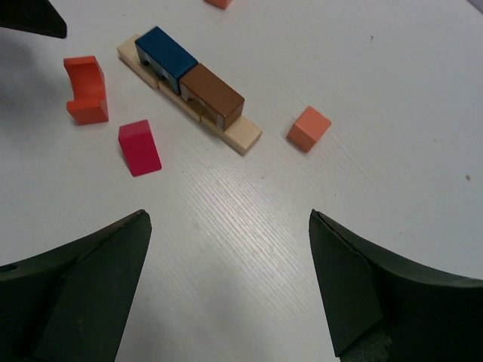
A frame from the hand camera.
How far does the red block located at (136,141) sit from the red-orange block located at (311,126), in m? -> approximately 0.170 m
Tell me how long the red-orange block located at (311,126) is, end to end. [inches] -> approximately 1.6 in
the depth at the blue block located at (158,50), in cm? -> approximately 28.4 cm
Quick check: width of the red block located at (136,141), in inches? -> approximately 1.2 in
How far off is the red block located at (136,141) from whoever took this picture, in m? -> approximately 0.276 m
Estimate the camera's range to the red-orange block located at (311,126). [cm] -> approximately 29.7 cm
